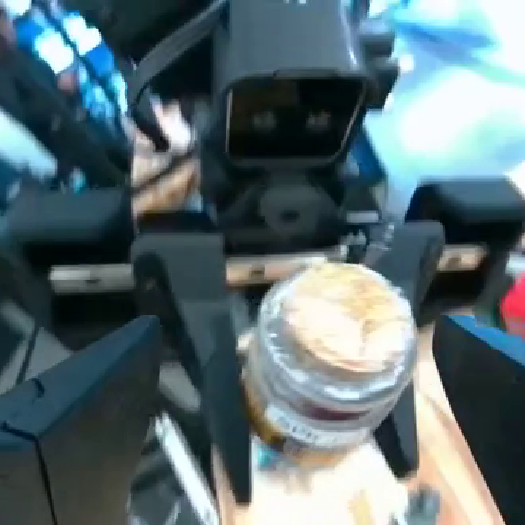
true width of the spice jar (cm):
3.5
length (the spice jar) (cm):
5.2
